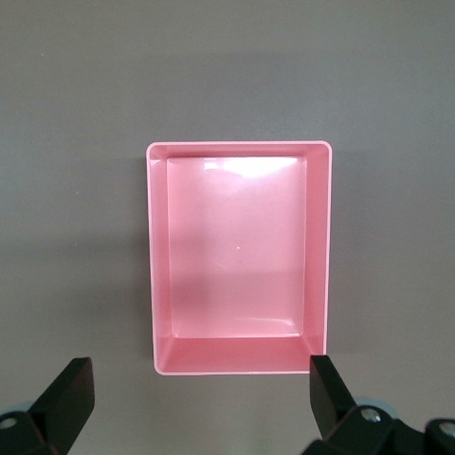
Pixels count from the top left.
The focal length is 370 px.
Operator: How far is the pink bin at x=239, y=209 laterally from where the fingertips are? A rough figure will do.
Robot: Right by 4 cm.
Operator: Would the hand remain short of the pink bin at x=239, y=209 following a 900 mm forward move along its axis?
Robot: No.
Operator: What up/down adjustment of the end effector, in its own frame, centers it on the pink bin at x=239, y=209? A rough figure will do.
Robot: Up by 4 cm.
